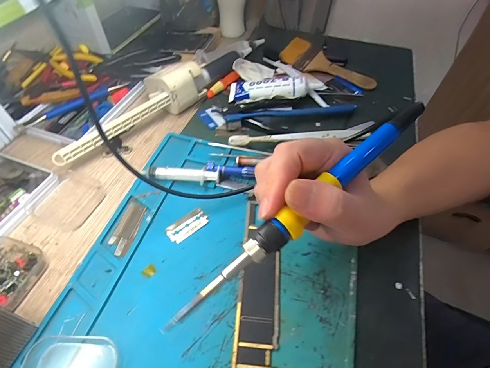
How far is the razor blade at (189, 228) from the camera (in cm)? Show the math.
Opposite edges: (169, 239), (205, 213)
True size parallel to the image plane ≈ 4.6 cm
Size in the image = √((205 − 169)² + (239 − 213)²) = 44 px
Focal length ≈ 280 px
Distance = focal length × true size ÷ size in the image = 280 × 4.6 ÷ 44 = 29.3 cm
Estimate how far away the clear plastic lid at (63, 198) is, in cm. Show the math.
Opposite edges: (91, 177), (46, 225)
True size parallel to the image plane ≈ 7.2 cm
Size in the image = √((91 − 46)² + (225 − 177)²) = 66 px
Distance = focal length × true size ÷ size in the image = 280 × 7.2 ÷ 66 = 30.5 cm
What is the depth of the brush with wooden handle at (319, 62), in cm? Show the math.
Opposite edges: (287, 45), (372, 89)
True size parallel to the image plane ≈ 16.1 cm
Size in the image = √((372 − 287)² + (89 − 45)²) = 96 px
Distance = focal length × true size ÷ size in the image = 280 × 16.1 ÷ 96 = 47.0 cm
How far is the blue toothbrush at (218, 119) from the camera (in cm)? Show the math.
Opposite edges: (198, 115), (352, 112)
True size parallel to the image plane ≈ 21.7 cm
Size in the image = √((352 − 198)² + (115 − 112)²) = 154 px
Distance = focal length × true size ÷ size in the image = 280 × 21.7 ÷ 154 = 39.5 cm
